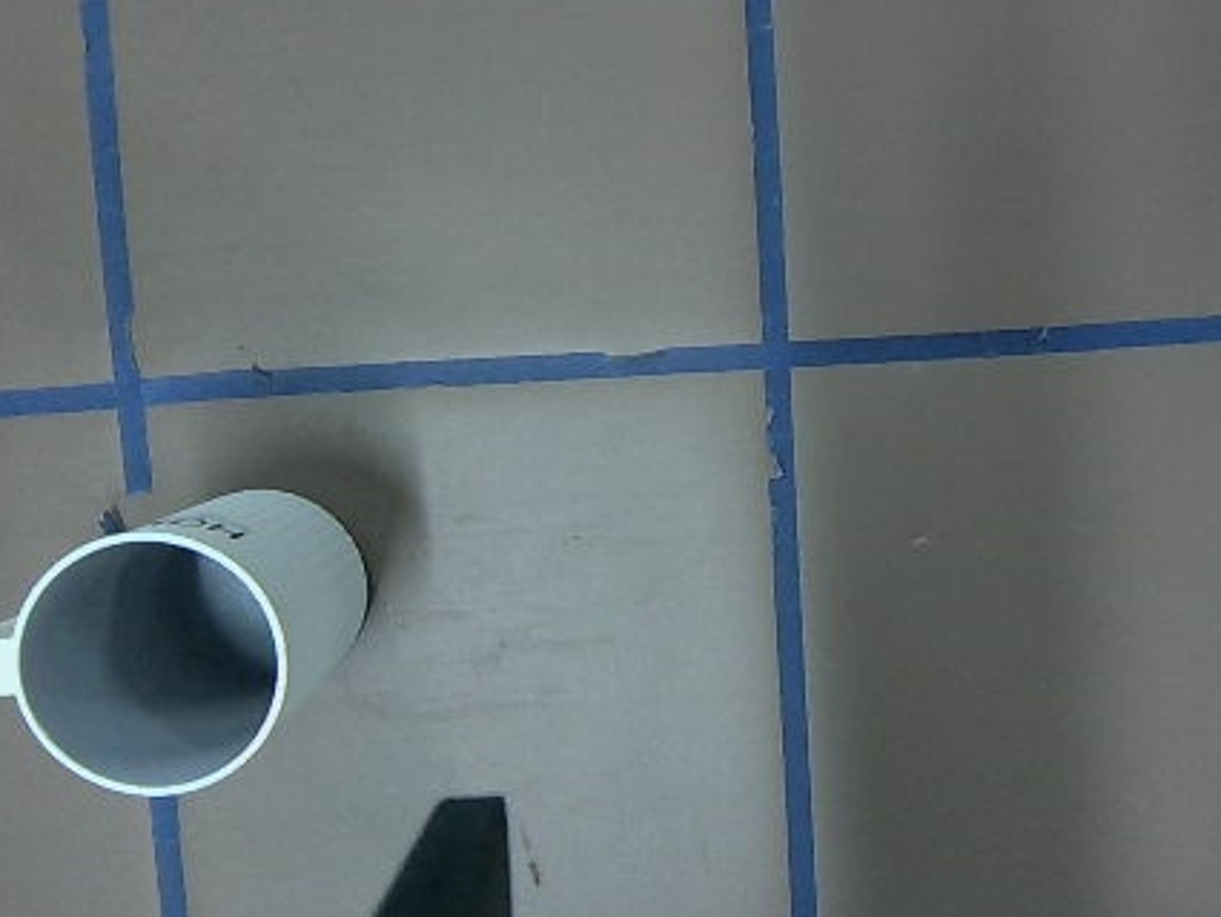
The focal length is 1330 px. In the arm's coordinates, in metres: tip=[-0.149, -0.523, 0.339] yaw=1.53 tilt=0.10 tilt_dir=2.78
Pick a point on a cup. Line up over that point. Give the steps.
Cup: at (153, 657)
Going straight down, the gripper lands at: (816, 488)
Offset right in the picture ≈ -0.237 m
Offset up in the picture ≈ -0.051 m
Picture right, in the arm's axes = (cos(yaw), sin(yaw)) = (cos(1.53), sin(1.53)) = (0.041, 0.999)
Picture up, in the arm's axes = (-sin(yaw), cos(yaw)) = (-0.999, 0.041)
Move = offset right * picture right + offset up * picture up = -0.237 * (0.041, 0.999) + (-0.051) * (-0.999, 0.041) = (0.041, -0.239) m
Target = tip + move = (-0.149, -0.523) + (0.041, -0.239) = (-0.108, -0.762) m
Distance to move = sqrt(0.041^2 + (-0.239)^2) = 0.242 m
Lined up before moving (within 0.02 m)? 0.242 >= 0.02, so no
